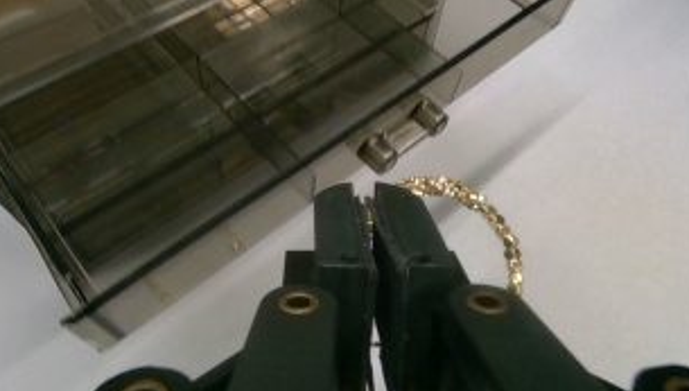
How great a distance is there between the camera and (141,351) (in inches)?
7.99

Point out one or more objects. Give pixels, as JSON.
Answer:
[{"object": "gold chain bracelet", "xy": [480, 220]}]

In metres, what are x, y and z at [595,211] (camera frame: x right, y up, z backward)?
(0.128, -0.008, -0.259)

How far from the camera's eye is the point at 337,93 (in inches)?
10.63

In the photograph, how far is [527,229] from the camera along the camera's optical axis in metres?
0.250

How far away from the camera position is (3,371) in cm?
19.4

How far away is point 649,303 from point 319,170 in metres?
0.179

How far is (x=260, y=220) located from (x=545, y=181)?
178mm

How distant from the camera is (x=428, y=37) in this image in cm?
28.9

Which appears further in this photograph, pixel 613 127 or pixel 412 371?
pixel 613 127

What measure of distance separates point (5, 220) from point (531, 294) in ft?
0.835

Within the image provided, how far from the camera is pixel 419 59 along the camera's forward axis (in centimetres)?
30.0

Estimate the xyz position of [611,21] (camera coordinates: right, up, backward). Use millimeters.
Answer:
(180, 118, -343)

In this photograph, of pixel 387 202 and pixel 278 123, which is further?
pixel 278 123

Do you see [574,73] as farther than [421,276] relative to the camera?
Yes

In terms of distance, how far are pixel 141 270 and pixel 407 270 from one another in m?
0.075

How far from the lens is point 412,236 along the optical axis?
0.280 ft

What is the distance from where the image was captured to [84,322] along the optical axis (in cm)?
11.6
